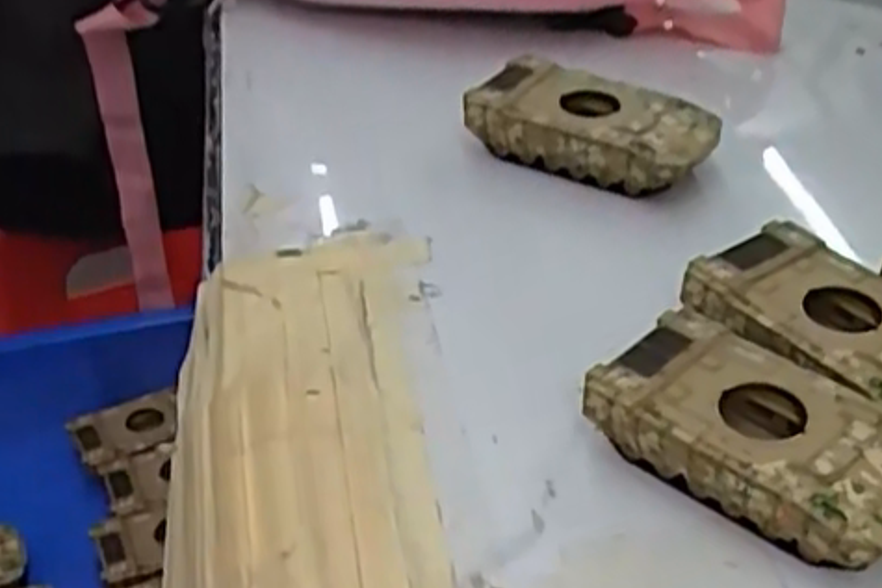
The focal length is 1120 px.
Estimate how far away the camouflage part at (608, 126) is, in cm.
45.1
